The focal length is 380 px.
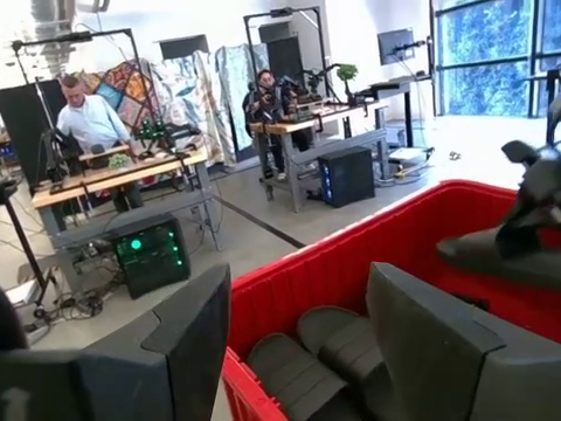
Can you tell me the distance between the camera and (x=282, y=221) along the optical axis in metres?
3.607

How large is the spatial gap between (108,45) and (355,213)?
2772mm

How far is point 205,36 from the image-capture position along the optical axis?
4.758 metres

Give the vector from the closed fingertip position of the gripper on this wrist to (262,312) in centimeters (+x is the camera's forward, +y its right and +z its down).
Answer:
(40.4, -3.1, 11.9)

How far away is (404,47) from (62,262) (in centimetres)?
367.6

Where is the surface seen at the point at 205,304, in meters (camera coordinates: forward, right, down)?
(0.076, -0.015, 0.019)

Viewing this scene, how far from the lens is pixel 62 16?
14.728ft

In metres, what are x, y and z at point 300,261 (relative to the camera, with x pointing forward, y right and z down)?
(0.543, 0.029, 0.073)

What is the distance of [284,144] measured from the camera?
352.9 centimetres

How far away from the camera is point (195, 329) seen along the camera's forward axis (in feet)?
0.227

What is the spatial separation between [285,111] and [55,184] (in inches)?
82.26

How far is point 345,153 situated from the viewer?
3.521m

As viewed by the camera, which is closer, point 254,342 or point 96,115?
point 254,342

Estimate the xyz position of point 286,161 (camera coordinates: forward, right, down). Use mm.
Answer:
(3596, 58, -458)

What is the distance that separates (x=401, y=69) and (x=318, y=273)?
13.047ft

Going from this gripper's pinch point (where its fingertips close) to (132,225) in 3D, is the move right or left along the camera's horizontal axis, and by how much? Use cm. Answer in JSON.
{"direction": "left", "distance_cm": 111.1}

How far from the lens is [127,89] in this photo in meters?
3.496

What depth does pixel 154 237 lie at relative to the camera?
278.2 cm

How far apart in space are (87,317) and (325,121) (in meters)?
2.507

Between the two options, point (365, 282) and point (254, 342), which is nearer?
point (254, 342)

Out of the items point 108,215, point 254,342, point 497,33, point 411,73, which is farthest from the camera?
point 497,33

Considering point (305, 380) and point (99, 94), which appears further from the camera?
point (99, 94)

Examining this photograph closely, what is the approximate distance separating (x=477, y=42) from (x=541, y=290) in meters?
5.337

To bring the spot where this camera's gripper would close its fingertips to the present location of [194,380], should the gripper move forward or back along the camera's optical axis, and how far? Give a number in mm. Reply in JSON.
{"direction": "back", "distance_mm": 40}

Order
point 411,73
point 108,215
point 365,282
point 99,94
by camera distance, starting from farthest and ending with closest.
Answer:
point 411,73 > point 99,94 > point 108,215 > point 365,282

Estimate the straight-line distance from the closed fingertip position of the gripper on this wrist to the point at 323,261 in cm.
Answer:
45.9

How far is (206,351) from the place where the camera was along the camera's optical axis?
3.04 inches
